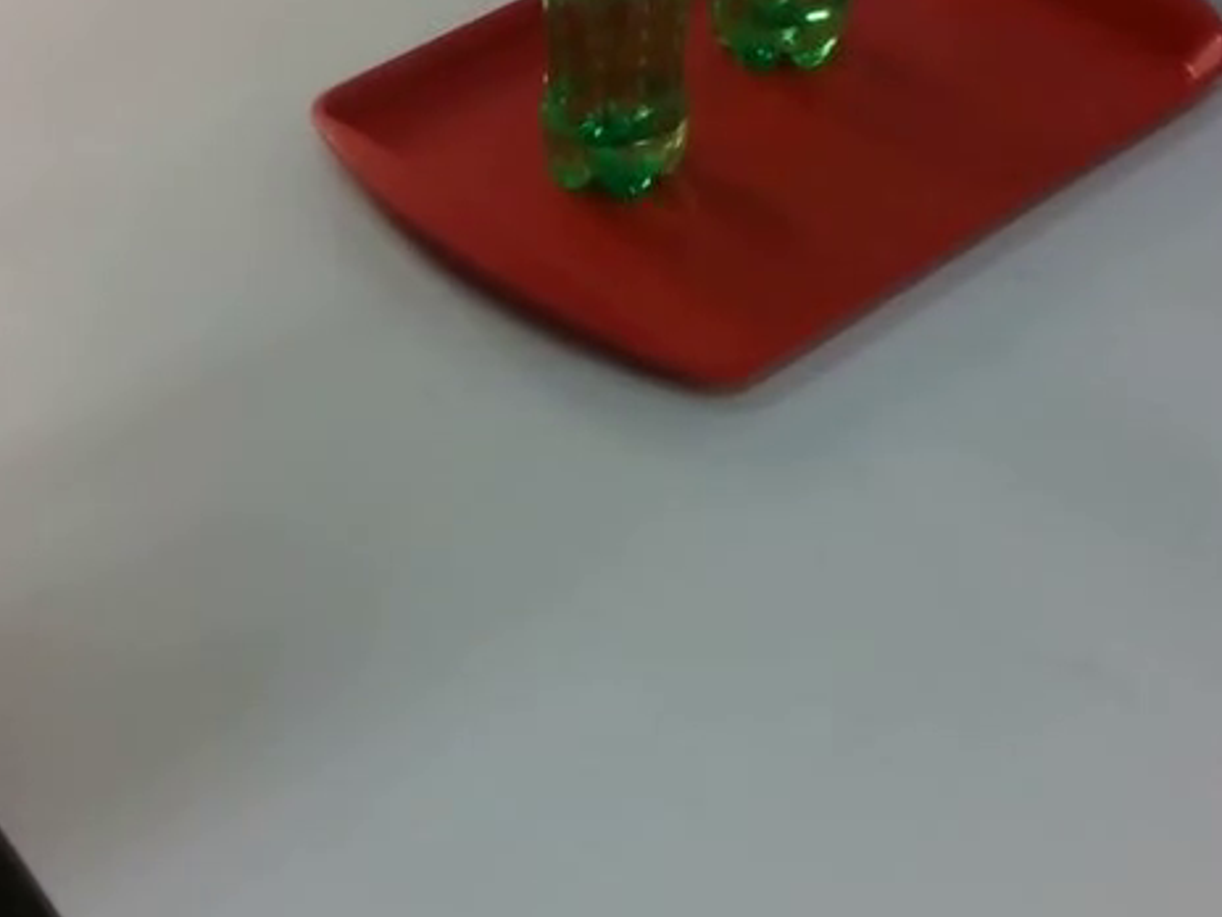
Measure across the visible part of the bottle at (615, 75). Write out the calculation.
Actual span: about 5.5 cm
Opposite edges: (547, 74), (684, 76)
Span in the image = sqrt((684 - 547)^2 + (76 - 74)^2) = 137 px
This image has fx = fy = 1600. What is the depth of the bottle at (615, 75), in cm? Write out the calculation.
Depth = focal length * actual span / span in the image = 1600 * 5.5 / 137 = 64.2 cm
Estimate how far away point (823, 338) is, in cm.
61.1
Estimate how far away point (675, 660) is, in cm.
51.5
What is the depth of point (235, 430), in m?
0.592
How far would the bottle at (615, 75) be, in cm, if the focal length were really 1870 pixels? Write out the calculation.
Depth = focal length * actual span / span in the image = 1870 * 5.5 / 137 = 75.1 cm
